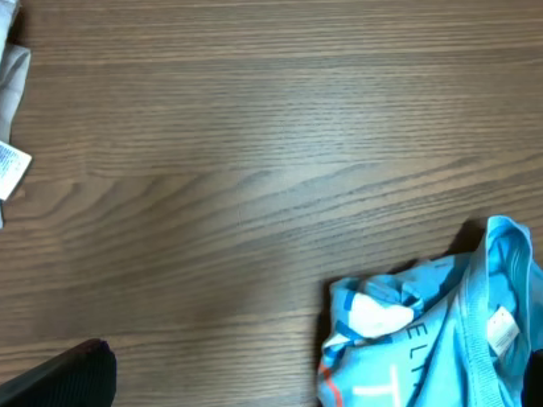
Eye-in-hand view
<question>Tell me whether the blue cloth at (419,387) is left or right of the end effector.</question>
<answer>Right!</answer>
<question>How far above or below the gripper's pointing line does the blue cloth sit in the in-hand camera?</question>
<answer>The blue cloth is 198 mm down.</answer>
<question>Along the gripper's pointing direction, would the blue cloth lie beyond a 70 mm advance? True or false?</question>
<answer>true</answer>
